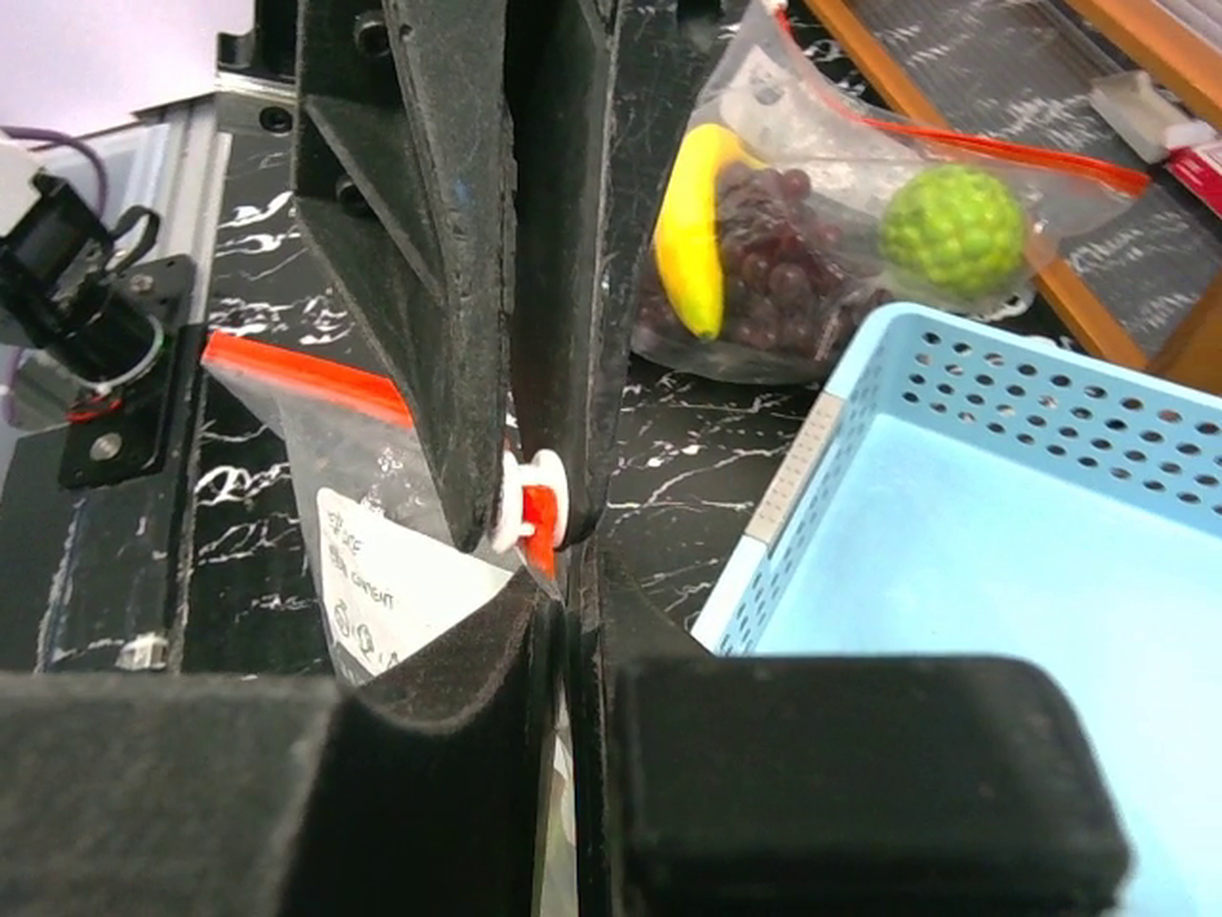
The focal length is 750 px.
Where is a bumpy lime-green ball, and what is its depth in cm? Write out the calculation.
Pixel: (951, 224)
Endpoints: (895, 197), (1021, 260)
Apparent size = √((1021 − 895)² + (260 − 197)²) = 141 px
True size ≈ 7.5 cm
Depth = focal length × true size / apparent size = 750 × 7.5 / 141 = 39.9 cm
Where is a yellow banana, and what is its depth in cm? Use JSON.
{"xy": [684, 237], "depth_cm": 40.2}
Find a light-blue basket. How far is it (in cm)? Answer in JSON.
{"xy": [986, 491], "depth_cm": 38.9}
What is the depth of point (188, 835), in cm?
3.0
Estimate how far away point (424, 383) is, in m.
0.121
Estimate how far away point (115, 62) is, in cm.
64.8
